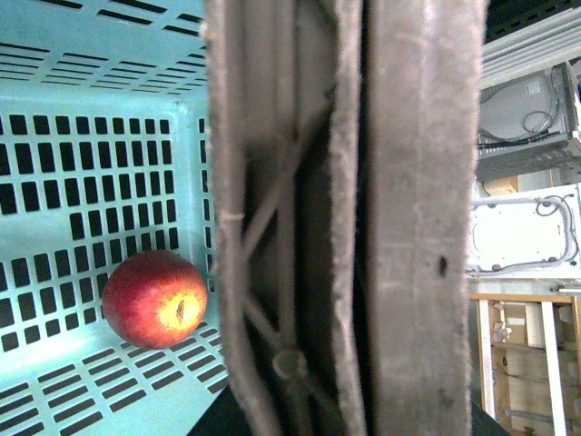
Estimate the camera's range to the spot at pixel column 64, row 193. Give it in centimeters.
26.8
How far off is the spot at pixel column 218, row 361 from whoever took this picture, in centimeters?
29.1
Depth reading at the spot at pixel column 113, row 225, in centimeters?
29.5
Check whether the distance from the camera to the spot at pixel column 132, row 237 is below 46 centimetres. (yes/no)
yes
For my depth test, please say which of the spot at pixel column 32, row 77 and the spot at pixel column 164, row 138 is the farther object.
spot at pixel column 164, row 138
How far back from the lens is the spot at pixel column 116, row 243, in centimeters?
29.9
